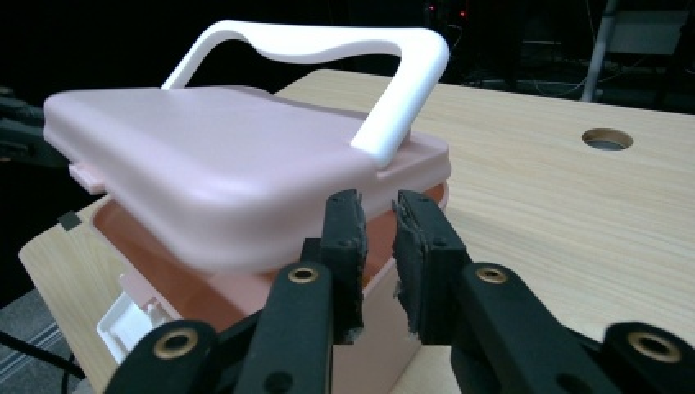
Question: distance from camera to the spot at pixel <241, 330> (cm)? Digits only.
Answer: 6.6

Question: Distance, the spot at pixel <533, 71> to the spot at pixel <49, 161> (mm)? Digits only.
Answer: 2190

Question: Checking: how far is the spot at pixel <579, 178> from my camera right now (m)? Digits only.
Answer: 0.373

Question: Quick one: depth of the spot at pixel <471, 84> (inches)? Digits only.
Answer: 76.0

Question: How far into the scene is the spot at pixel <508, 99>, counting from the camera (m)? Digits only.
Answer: 0.524

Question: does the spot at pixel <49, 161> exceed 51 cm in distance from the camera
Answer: No.

